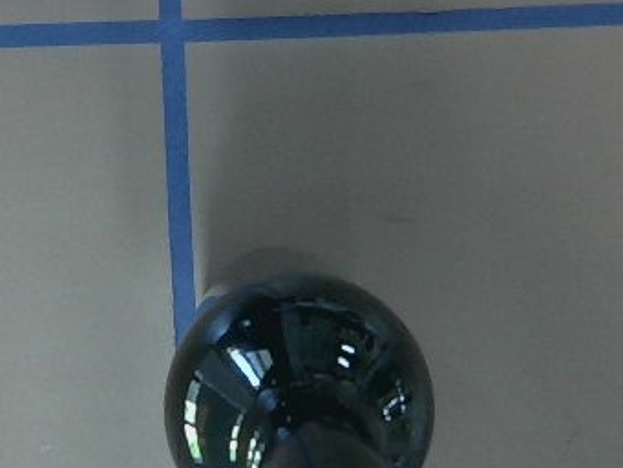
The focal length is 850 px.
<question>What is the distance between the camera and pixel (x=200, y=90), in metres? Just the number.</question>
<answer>0.366</answer>
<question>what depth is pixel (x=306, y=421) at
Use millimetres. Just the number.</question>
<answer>177</answer>
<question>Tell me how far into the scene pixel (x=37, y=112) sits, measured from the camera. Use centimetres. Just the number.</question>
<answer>36.1</answer>
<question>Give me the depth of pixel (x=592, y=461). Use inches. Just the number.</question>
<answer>15.3</answer>
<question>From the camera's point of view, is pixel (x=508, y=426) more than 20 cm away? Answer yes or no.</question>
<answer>yes</answer>
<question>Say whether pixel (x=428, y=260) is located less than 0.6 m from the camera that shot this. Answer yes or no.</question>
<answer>yes</answer>
